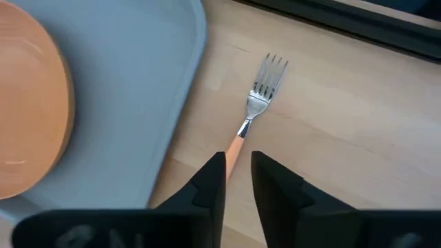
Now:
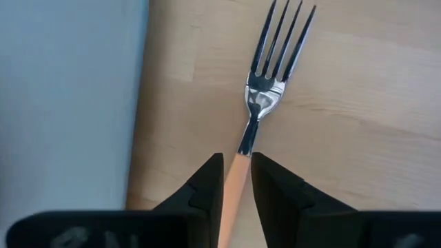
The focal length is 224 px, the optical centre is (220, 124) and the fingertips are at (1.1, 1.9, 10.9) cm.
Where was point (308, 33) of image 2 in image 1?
[284, 74]
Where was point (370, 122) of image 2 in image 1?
[319, 129]
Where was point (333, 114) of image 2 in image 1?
[297, 121]
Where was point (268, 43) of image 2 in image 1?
[262, 75]
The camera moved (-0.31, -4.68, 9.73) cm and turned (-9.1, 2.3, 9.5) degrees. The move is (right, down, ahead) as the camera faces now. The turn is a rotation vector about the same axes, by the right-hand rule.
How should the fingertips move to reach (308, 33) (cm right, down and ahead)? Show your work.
Same point in image 1: (284, 74)
Lens distortion: small
Corrected for the turn = (284, 74) rotated by (9.1, -2.3, -9.5) degrees = (265, 26)
Shift in x = 265 − 308 = -43 px
Pixels from centre = 265 − 220 = 45 px
Depth = (focal length × move right − pixels from centre × move ahead) ÷ shift = (224 × (-0.31) − 45 × 9.73) ÷ (-43) = (-69.44 − 437.85) ÷ (-43) = -507.29 ÷ (-43) = 11.8 cm
Right of the camera = (x − centre x) × depth ÷ focal length = (308 − 220) × 11.8 ÷ 224 = 4.6 cm
Down from the camera = (y − centre y) × depth ÷ focal length = (33 − 124) × 11.8 ÷ 224 = -4.8 cm
From the fingertips = (right, down, depth) − fingertips = (4.6, -4.8, 11.8) − (1.1, 1.9, 10.9) = (3.5, -6.7, 0.9) cm
If I closed now, would that point be between the fingertips? no
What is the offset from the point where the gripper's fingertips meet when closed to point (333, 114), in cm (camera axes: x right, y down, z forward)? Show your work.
Same point in image 1: (297, 121)
Lens distortion: small
Corrected for the turn = (297, 121) rotated by (9.1, -2.3, -9.5) degrees = (284, 73)
Shift in x = 284 − 333 = -49 px
Pixels from centre = 284 − 220 = 64 px
Depth = (focal length × move right − pixels from centre × move ahead) ÷ shift = (224 × (-0.31) − 64 × 9.73) ÷ (-49) = (-69.44 − 622.72) ÷ (-49) = -692.16 ÷ (-49) = 14.1 cm
Right of the camera = (x − centre x) × depth ÷ focal length = (333 − 220) × 14.1 ÷ 224 = 7.1 cm
Down from the camera = (y − centre y) × depth ÷ focal length = (114 − 124) × 14.1 ÷ 224 = -0.6 cm
From the fingertips = (right, down, depth) − fingertips = (7.1, -0.6, 14.1) − (1.1, 1.9, 10.9) = (6.0, -2.5, 3.2) cm
If I closed now, would that point be between the fingertips? no
